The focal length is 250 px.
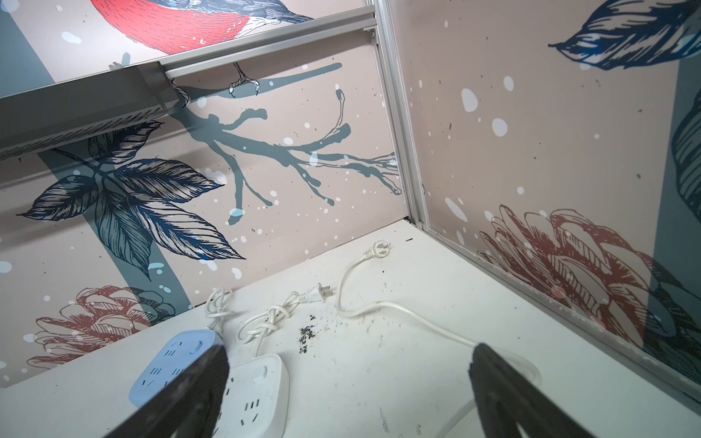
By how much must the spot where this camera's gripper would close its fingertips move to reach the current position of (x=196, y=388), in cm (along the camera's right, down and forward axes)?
(-4.6, -0.1, -1.9)

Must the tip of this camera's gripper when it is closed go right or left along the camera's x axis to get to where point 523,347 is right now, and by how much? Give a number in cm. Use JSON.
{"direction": "right", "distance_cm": 18.7}

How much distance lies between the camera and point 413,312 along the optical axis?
1.139ft

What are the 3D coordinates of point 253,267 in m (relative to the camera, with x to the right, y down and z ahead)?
(-0.226, 0.116, 0.580)

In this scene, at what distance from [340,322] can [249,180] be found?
343 mm

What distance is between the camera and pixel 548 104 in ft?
0.84

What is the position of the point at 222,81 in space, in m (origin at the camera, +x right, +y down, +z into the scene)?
(-0.245, -0.241, 0.475)

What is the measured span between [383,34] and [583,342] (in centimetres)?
54.4

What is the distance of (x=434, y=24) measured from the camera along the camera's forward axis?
365 millimetres

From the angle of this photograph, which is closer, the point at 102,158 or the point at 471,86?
the point at 471,86

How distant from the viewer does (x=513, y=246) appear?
0.38m

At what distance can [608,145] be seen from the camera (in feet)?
0.73

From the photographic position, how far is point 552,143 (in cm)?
26.7

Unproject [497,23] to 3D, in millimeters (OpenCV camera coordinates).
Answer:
(165, -199, 273)

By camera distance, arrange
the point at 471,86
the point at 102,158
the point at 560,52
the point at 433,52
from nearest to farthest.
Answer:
1. the point at 560,52
2. the point at 471,86
3. the point at 433,52
4. the point at 102,158

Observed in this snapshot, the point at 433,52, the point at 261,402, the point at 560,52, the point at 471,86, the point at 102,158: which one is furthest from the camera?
the point at 102,158

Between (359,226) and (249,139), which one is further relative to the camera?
(359,226)

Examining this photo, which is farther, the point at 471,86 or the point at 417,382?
the point at 471,86

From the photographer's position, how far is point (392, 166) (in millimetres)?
611

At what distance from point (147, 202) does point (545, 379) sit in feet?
2.19

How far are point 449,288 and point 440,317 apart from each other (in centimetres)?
5.6

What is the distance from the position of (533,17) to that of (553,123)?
0.10 m

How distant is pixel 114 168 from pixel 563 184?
2.330 feet

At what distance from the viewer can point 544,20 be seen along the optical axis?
9.05 inches

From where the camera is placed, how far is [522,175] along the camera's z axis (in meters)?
0.32

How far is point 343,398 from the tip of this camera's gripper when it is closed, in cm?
22.5

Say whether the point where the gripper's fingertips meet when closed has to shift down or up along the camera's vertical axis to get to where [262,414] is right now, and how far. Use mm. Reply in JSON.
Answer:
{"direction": "down", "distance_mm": 139}
